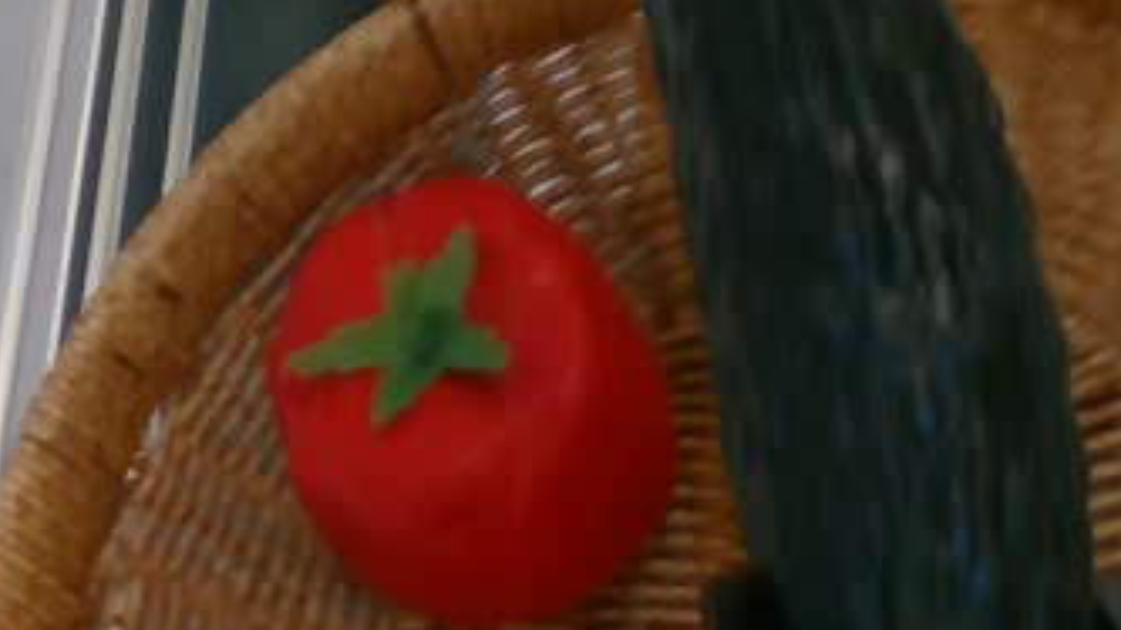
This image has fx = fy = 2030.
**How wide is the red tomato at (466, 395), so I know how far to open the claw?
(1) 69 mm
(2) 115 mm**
(1)

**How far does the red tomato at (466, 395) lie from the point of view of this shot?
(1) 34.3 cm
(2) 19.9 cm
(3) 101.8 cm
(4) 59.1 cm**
(1)

